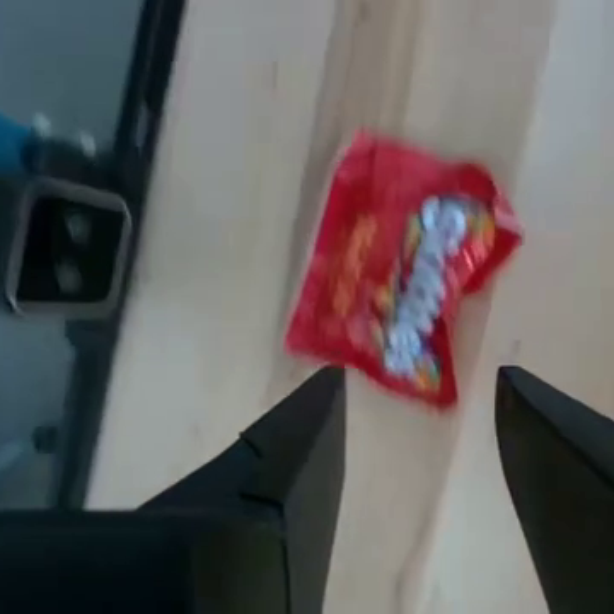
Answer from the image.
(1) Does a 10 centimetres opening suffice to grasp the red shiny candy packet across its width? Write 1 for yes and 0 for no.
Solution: 1
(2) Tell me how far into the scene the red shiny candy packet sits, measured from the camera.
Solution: ~18.1 centimetres
